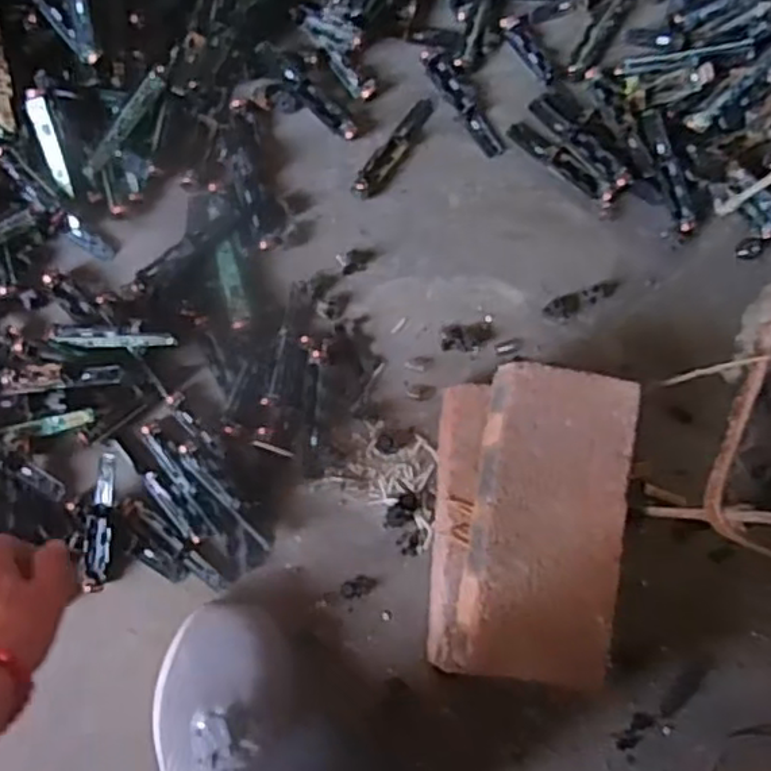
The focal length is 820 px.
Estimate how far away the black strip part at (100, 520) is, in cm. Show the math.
Edges: (103, 452), (94, 592)
True span ≈ 11.0 cm
Span in the image = √((103 − 94)² + (592 − 452)²) = 140 px
Depth = focal length × true span ÷ span in the image = 820 × 11.0 ÷ 140 = 64.4 cm
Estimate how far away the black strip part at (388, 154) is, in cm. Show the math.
Edges: (433, 101), (357, 195)
True span ≈ 10.5 cm
Span in the image = √((433 − 357)² + (195 − 101)²) = 121 px
Depth = focal length × true span ÷ span in the image = 820 × 10.5 ÷ 121 = 71.2 cm
